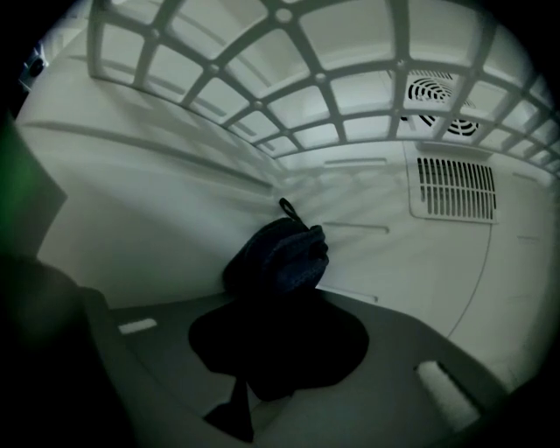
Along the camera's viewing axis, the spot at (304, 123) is 73 millimetres out.
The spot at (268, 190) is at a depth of 122 millimetres.
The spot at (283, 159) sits 137 millimetres from the camera.
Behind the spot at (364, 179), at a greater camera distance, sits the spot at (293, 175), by 36 millimetres.
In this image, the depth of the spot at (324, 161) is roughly 120 millimetres.
